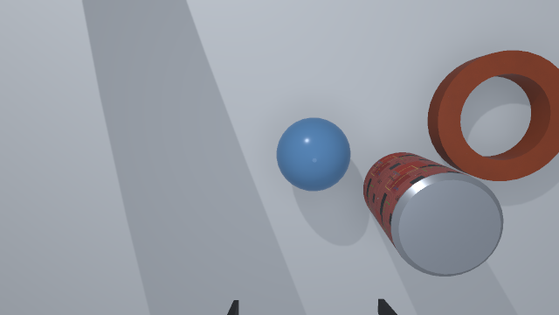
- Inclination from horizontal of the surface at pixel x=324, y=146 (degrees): 24
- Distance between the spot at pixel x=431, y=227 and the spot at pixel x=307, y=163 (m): 0.100
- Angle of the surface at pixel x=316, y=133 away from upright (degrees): 50
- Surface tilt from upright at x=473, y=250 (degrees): 90
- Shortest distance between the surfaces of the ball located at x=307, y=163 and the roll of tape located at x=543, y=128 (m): 0.082
